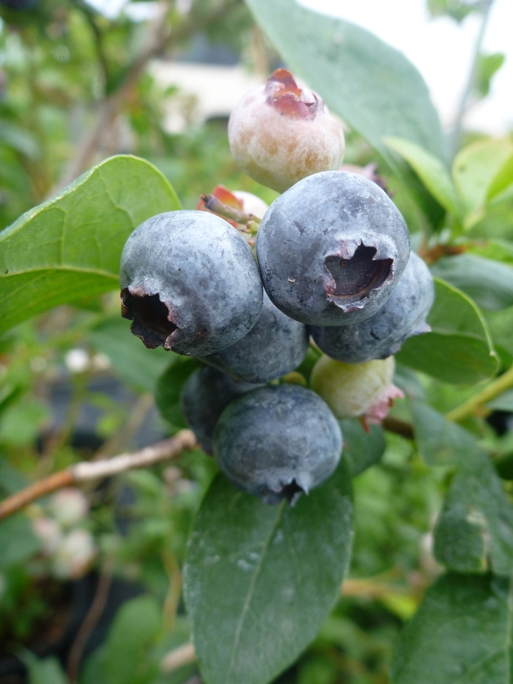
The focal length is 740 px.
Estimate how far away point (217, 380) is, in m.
0.095
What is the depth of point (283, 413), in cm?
8.6
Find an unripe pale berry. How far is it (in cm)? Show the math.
Position in the image: (283, 133)
Edges: (235, 105), (339, 164)
Apparent size = sqrt((339 - 235)^2 + (164 - 105)^2) = 120 px
Physical size ≈ 1.4 cm
Depth = focal length * physical size / apparent size = 740 * 1.4 / 120 = 8.6 cm
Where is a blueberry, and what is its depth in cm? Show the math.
Position in the image: (331, 248)
Edges: (292, 317), (372, 182)
Apparent size = sqrt((372 - 292)^2 + (317 - 182)^2) = 157 px
Physical size ≈ 1.5 cm
Depth = focal length * physical size / apparent size = 740 * 1.5 / 157 = 7.1 cm
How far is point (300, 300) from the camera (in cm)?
7.2
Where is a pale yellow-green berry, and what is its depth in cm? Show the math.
Position in the image: (352, 384)
Edges: (311, 388), (391, 380)
Apparent size = sqrt((391 - 311)^2 + (388 - 380)^2) = 80 px
Physical size ≈ 1.0 cm
Depth = focal length * physical size / apparent size = 740 * 1.0 / 80 = 9.2 cm
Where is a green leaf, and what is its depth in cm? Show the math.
Position in the image: (452, 341)
Edges: (445, 282), (456, 383)
Apparent size = sqrt((456 - 445)^2 + (383 - 282)^2) = 102 px
Physical size ≈ 1.3 cm
Depth = focal length * physical size / apparent size = 740 * 1.3 / 102 = 9.4 cm
